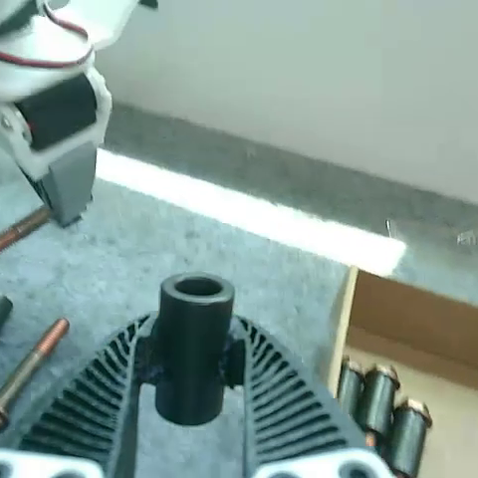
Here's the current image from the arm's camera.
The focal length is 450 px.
- Before I go further, how long is the sleeve at pixel column 194, row 368 in cm? Round it. Number only.
= 4
- So how far away from us is the sleeve at pixel column 194, row 368 in this picture in cm? Round it. Number only.
= 11
- For my lab report, what is the width of the sleeve at pixel column 194, row 368 in cm? Round it. Number only.
= 2
